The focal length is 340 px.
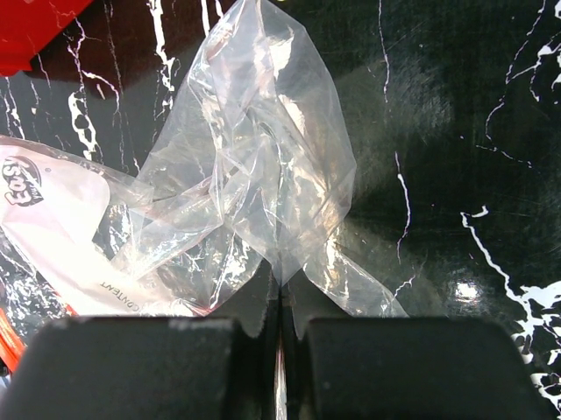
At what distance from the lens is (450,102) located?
139mm

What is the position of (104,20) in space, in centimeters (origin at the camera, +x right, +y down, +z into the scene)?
(-11.4, -12.3, 21.6)

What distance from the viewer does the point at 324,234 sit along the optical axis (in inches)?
7.26

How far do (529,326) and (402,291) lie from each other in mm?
54

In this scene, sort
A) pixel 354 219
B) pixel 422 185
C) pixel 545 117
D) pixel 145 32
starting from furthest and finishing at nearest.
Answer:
pixel 145 32 → pixel 354 219 → pixel 422 185 → pixel 545 117

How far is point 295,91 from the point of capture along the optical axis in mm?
171

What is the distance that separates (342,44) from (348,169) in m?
0.057

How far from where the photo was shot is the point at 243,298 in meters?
0.092

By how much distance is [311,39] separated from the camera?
0.521 feet

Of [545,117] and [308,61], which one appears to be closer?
[545,117]

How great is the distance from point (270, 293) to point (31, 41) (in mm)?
256

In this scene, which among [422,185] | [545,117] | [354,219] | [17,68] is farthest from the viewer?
[17,68]

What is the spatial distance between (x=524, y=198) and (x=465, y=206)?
0.022 meters

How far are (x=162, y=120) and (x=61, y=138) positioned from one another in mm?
117

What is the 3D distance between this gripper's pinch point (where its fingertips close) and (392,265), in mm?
60

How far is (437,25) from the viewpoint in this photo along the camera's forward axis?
0.134 metres

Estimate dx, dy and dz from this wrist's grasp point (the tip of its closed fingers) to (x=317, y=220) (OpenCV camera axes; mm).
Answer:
(20, -16, 34)

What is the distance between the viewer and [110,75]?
227 millimetres

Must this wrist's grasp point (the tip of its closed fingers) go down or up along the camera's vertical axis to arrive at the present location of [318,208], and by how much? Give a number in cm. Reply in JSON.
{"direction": "up", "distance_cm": 2.2}

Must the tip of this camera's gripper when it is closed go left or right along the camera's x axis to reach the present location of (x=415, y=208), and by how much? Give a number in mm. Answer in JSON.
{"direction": "right", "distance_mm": 63}

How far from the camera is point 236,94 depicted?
188mm

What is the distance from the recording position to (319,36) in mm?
157

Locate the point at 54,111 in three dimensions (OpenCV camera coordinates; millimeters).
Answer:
(-181, -81, 267)

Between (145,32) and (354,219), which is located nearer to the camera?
(354,219)

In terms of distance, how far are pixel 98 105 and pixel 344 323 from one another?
0.264m

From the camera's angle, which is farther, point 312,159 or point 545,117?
point 312,159

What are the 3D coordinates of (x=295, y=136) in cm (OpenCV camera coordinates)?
(0.6, -4.0, 17.8)
